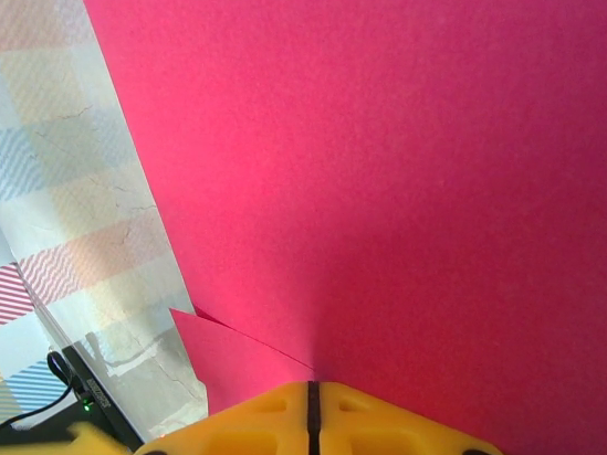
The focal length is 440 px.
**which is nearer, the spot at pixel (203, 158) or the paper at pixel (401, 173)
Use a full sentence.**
Weighing the spot at pixel (203, 158) against the paper at pixel (401, 173) for camera distance, the nearer is the paper at pixel (401, 173).

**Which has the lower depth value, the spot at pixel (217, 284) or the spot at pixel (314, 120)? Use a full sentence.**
Weighing the spot at pixel (217, 284) against the spot at pixel (314, 120) for camera distance, the nearer is the spot at pixel (314, 120).

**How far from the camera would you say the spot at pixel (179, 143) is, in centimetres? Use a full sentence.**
The distance from the camera to the spot at pixel (179, 143) is 9.1 centimetres.

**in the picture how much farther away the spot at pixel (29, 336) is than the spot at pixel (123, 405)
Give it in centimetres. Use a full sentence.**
Subtracting the depth of the spot at pixel (123, 405) from that of the spot at pixel (29, 336) gives 29.9 centimetres.

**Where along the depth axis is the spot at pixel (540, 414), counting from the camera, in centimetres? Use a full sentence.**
The spot at pixel (540, 414) sits 5.4 centimetres from the camera.

